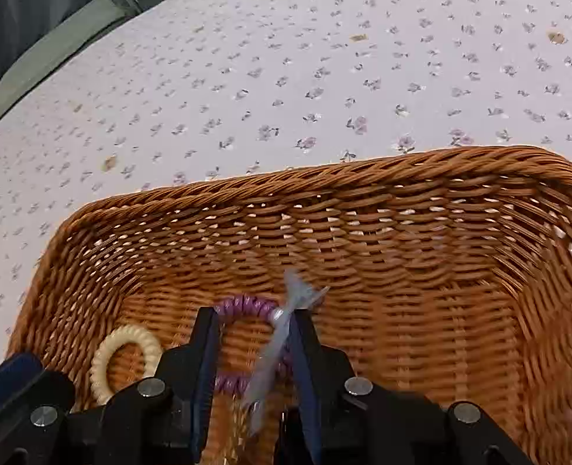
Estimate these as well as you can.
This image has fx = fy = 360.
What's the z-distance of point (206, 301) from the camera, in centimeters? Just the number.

19.4

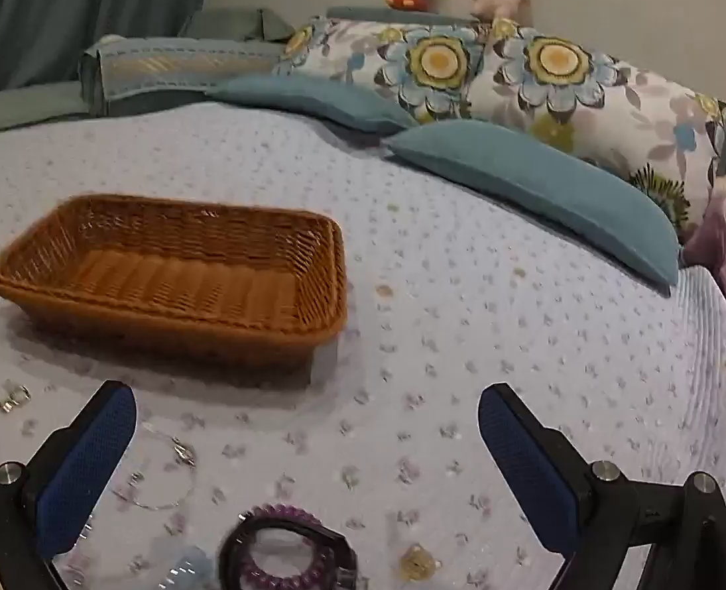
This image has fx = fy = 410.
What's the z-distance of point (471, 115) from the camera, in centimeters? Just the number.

91.8

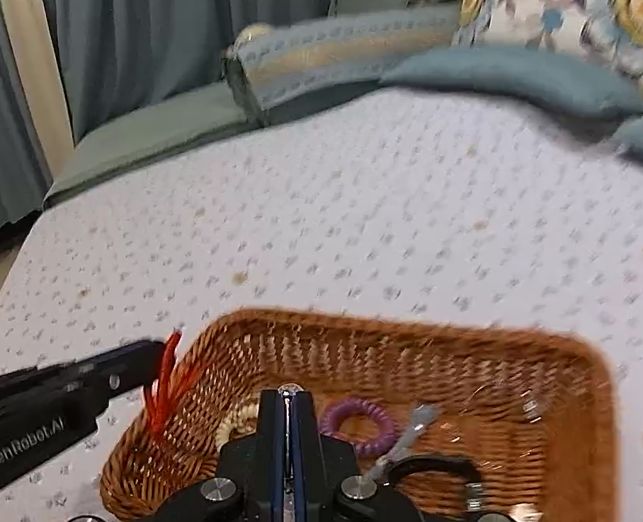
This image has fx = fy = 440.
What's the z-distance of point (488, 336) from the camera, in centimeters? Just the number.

26.3

